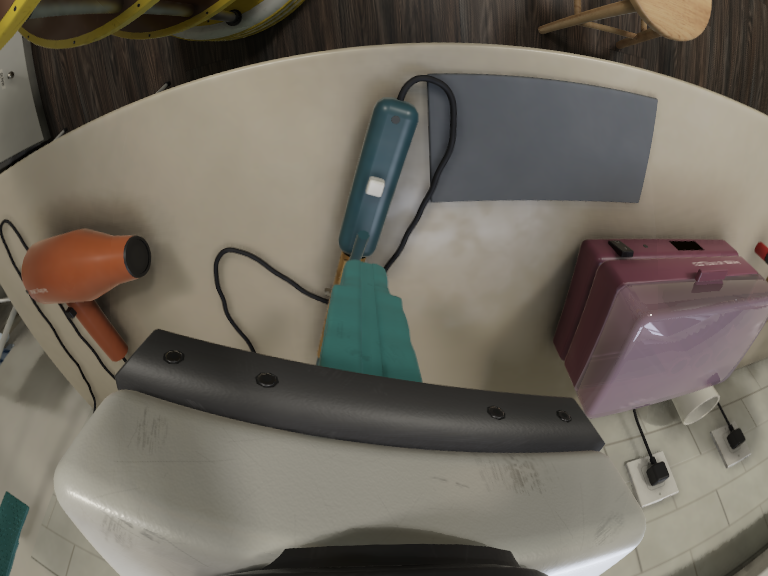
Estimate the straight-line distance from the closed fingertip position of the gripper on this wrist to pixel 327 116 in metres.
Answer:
0.150

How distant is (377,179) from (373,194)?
0.45 inches

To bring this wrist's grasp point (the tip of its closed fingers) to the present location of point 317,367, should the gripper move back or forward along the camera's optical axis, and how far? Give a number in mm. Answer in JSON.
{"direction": "back", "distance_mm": 112}

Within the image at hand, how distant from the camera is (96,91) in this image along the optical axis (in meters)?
0.861

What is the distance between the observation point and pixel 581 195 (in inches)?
11.06

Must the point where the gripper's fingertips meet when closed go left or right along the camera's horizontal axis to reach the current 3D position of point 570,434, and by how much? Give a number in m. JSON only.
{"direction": "right", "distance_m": 0.056}

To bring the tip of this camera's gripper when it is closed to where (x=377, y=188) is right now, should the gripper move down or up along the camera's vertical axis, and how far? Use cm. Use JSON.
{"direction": "up", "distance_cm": 6.9}

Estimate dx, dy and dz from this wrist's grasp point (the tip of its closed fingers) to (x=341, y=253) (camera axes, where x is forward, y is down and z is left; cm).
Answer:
(11.7, -2.7, 2.5)

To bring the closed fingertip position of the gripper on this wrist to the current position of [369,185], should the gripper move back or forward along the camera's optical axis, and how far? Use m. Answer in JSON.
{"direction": "forward", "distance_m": 0.059}

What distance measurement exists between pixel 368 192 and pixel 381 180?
0.043 feet

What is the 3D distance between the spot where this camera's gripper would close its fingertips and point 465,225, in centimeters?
16.0

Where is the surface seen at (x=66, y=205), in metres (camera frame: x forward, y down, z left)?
(0.279, -0.096, 0.371)

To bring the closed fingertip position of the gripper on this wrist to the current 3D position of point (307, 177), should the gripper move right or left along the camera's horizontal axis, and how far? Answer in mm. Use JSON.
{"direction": "left", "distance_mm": 53}

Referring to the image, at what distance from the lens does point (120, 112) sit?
0.229 m

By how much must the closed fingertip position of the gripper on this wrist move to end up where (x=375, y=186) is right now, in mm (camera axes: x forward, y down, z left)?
(59, -71, -6)

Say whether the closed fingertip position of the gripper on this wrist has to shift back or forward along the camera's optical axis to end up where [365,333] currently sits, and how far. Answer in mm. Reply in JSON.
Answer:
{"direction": "back", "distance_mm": 71}

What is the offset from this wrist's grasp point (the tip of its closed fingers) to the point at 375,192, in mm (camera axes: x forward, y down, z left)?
(62, -67, -6)

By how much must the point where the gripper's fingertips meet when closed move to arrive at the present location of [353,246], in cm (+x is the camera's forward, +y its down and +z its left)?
(7.7, -2.9, 1.1)

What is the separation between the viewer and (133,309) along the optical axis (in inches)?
14.72
